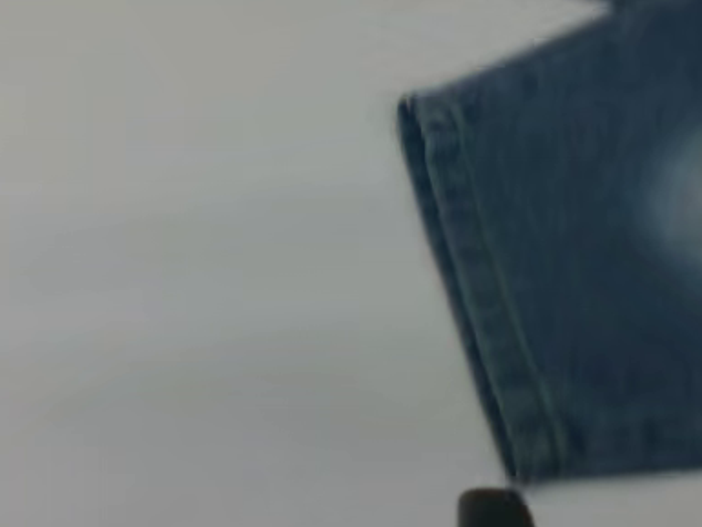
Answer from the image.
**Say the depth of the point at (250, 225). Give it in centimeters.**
42.4 cm

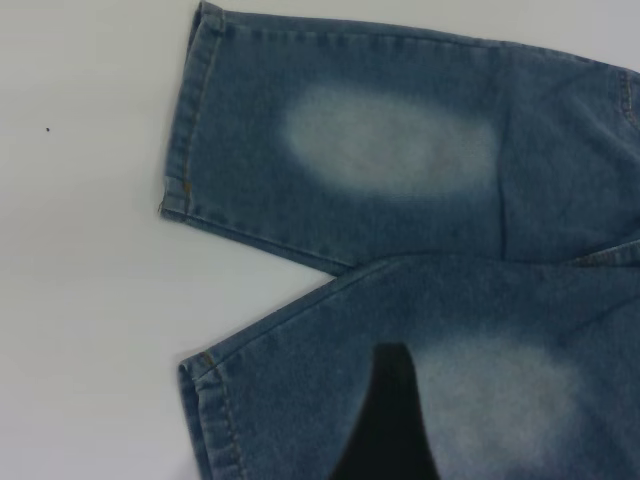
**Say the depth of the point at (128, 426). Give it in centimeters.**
29.2 cm

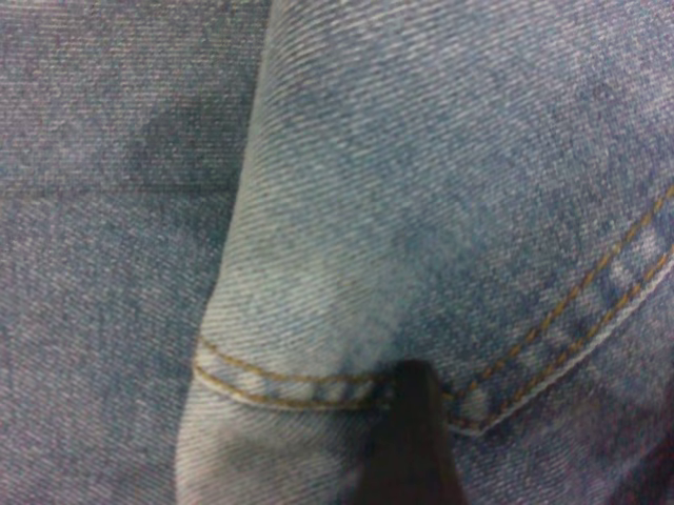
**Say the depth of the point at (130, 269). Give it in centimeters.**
14.0 cm

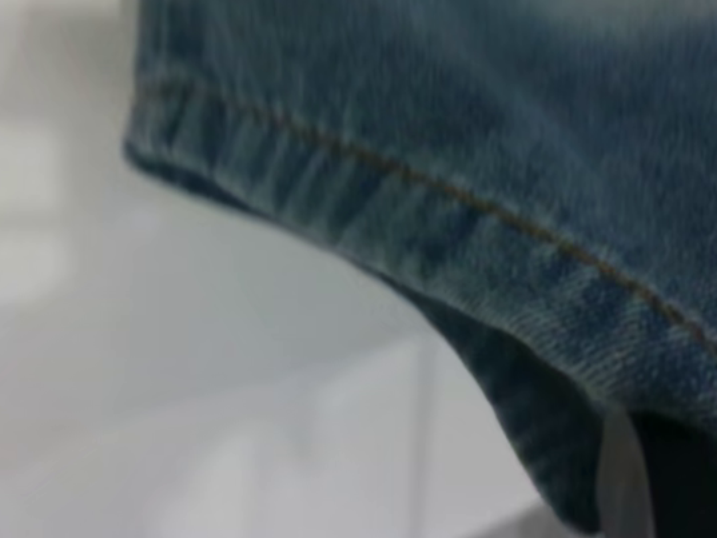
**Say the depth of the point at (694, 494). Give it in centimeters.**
9.5 cm

